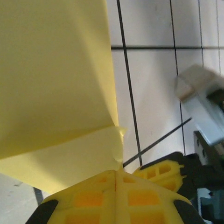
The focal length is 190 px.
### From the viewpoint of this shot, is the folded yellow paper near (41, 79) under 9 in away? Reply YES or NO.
YES.

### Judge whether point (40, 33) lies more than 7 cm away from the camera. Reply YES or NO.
YES.

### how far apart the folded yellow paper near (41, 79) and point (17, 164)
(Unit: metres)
About 0.049 m.

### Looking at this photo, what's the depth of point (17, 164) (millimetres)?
About 99 mm.

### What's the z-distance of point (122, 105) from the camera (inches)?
About 6.3 in.

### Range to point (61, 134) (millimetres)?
About 119 mm.

